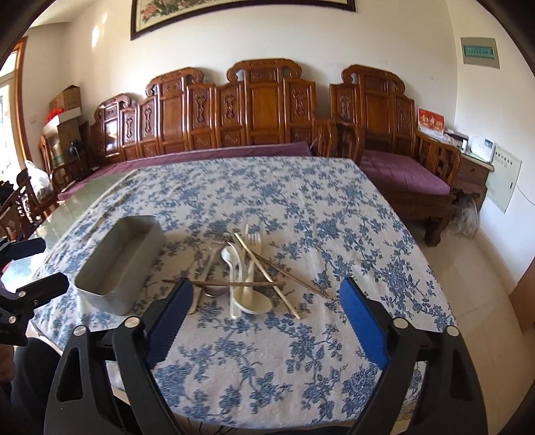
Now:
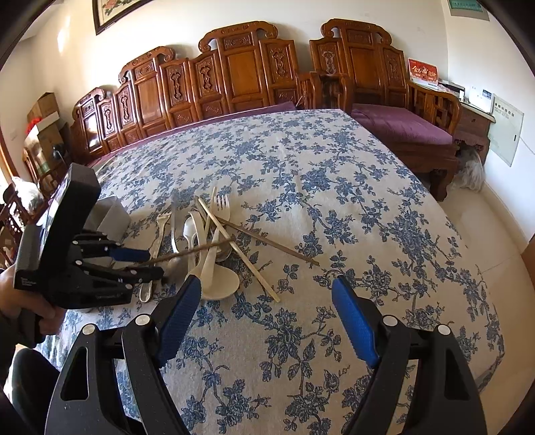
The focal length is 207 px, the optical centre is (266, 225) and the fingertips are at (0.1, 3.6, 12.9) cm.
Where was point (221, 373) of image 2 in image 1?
[256, 368]
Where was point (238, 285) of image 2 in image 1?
[271, 306]
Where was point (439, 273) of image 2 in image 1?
[415, 307]
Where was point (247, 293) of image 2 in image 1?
[276, 311]
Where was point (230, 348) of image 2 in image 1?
[263, 349]
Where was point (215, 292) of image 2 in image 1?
[254, 309]
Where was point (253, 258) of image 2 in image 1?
[280, 286]
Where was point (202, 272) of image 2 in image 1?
[243, 293]
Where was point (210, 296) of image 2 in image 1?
[249, 311]
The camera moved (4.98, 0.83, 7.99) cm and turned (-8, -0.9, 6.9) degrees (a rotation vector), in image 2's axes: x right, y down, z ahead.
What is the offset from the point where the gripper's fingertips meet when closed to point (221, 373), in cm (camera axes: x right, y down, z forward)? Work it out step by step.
Same point in image 1: (256, 368)
Lens distortion: too large to triangulate
Estimated depth ≈ 14.5 cm
Right of the camera ≈ -3.9 cm
Down from the camera ≈ 13.1 cm
From the fingertips = (right, down, depth) - fingertips = (-3.9, 13.1, 14.5) - (0.1, 3.6, 12.9) = (-4.0, 9.5, 1.6) cm
If I closed now, would that point be between the fingertips? no
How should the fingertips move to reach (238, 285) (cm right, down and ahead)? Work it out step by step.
Same point in image 1: (271, 306)
Lens distortion: small
Without the rotation = (271, 306) rotated by (8, 0.9, -6.9) degrees = (282, 273)
Shift in x = 282 - 238 = 44 px
Pixels from centre = 282 - 266 = 16 px
Depth = (focal length × move right - pixels from centre × move ahead) / shift = (207 × 4.98 - 16 × 7.99) / 44 = (1030.86 - 127.84) / 44 = 903.02 / 44 = 20.5 cm
Right of the camera ≈ -2.8 cm
Down from the camera ≈ 6.2 cm
From the fingertips = (right, down, depth) - fingertips = (-2.8, 6.2, 20.5) - (0.1, 3.6, 12.9) = (-2.9, 2.6, 7.6) cm
If I closed now, would that point be between the fingertips? no
